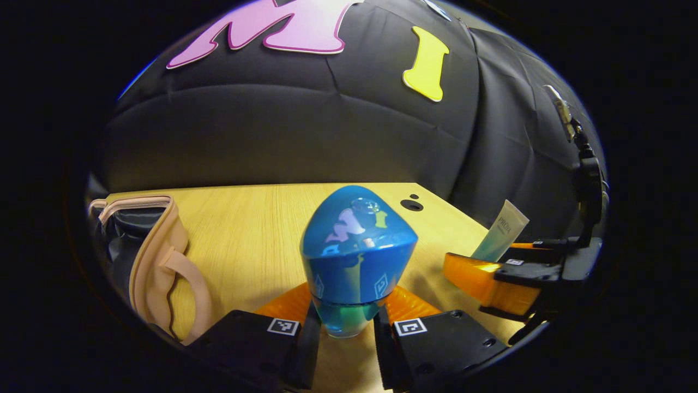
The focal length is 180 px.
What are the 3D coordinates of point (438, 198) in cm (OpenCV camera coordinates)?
(24.3, -0.4, 46.4)

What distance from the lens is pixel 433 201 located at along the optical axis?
17.34 inches

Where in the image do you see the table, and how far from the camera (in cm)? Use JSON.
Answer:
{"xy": [245, 228], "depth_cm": 22.5}

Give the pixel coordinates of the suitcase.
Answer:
[155,257]

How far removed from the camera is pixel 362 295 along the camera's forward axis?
62 millimetres

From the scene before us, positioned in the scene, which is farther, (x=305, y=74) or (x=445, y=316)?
(x=305, y=74)

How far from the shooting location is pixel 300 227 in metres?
0.258

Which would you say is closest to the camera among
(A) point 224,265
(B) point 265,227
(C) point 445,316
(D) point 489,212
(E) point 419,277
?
(C) point 445,316

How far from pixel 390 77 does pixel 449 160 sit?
0.366m

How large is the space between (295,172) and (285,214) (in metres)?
0.129

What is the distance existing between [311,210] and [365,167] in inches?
7.78

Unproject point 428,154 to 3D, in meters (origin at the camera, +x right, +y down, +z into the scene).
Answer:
(0.223, -0.153, 0.475)

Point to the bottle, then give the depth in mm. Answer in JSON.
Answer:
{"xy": [356, 257], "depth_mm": 52}

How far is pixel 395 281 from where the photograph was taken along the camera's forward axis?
0.223 ft

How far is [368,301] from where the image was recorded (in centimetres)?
6.6

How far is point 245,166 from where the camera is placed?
0.311 metres

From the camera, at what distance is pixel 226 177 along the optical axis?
0.305 m

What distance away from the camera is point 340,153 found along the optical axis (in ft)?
1.239

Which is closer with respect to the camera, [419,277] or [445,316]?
[445,316]

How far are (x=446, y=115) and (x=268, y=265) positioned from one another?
0.571 metres
